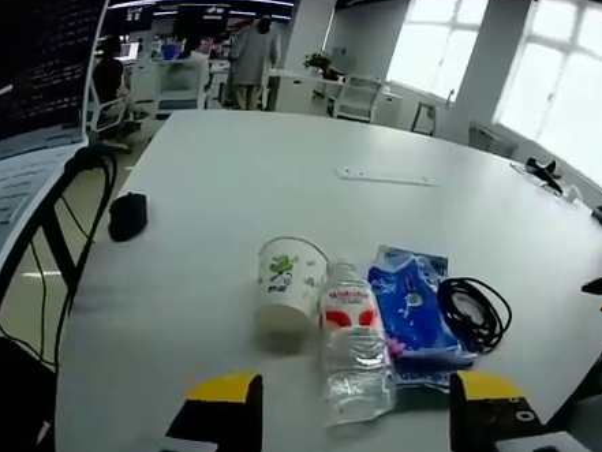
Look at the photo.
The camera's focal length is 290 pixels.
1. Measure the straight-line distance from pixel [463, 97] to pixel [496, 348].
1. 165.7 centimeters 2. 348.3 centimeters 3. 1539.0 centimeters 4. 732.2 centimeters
2. 348.3 centimeters
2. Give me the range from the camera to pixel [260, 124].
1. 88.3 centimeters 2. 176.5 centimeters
1. 88.3 centimeters
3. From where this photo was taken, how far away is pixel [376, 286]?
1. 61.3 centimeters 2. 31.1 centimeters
2. 31.1 centimeters
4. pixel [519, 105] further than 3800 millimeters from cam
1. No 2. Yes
1. No
